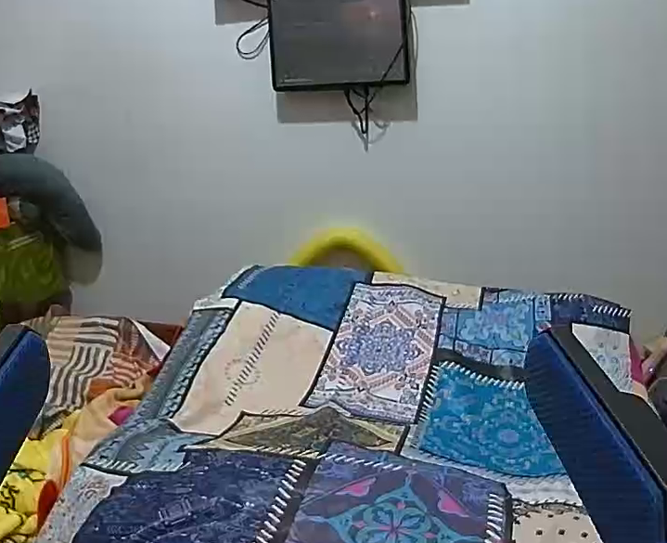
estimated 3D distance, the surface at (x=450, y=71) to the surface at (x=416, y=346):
93.9 cm.
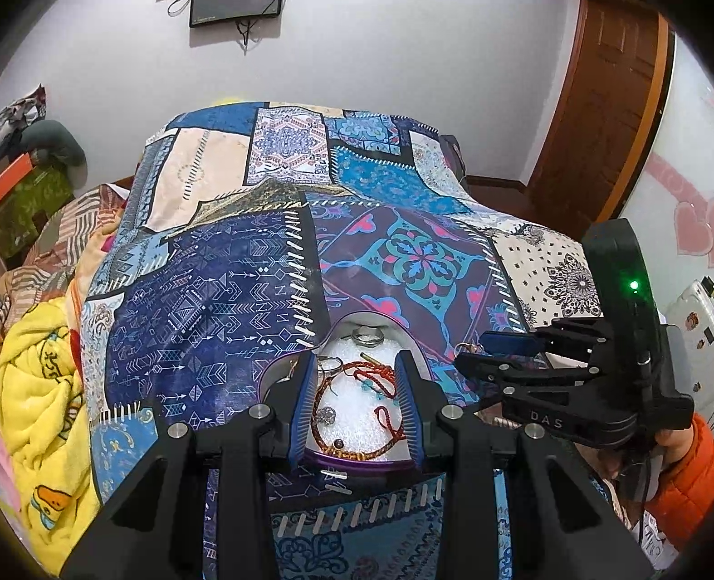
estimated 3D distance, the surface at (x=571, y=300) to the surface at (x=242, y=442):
34.4 cm.
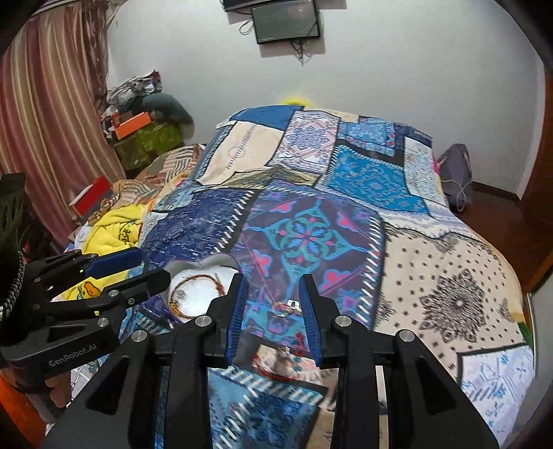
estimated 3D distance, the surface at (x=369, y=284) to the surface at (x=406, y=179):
44.5 cm.
